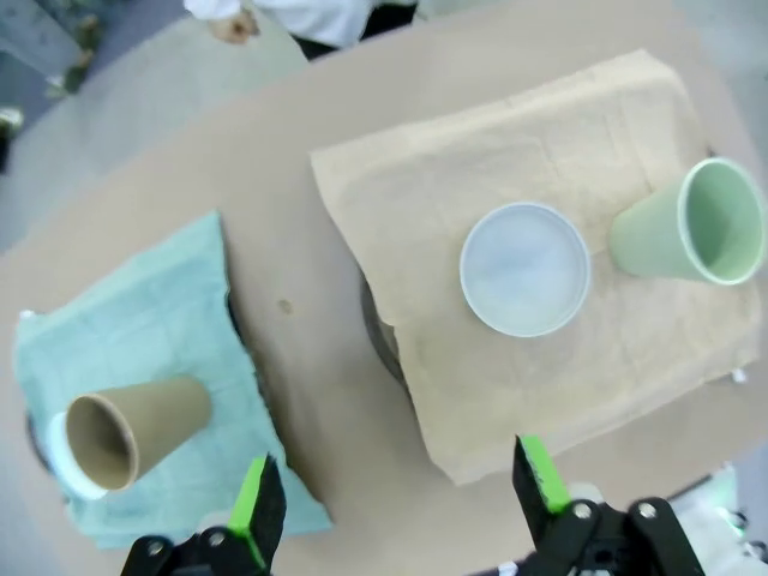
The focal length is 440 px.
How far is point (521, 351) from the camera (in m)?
0.412
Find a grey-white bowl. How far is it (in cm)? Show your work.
Pixel: (526, 268)
Opposite edges: (525, 203), (525, 337)
Apparent span = 337 - 203 = 134 px
Actual span ~ 12.1 cm
Depth = focal length * actual span / apparent span = 440 * 12.1 / 134 = 39.7 cm
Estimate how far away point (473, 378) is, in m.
0.415
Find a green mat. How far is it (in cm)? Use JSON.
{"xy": [145, 324], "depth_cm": 41.6}
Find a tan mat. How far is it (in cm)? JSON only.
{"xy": [564, 179], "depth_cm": 39.3}
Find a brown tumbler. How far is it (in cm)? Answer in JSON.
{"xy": [133, 430], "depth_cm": 27.7}
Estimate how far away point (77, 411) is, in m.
0.287
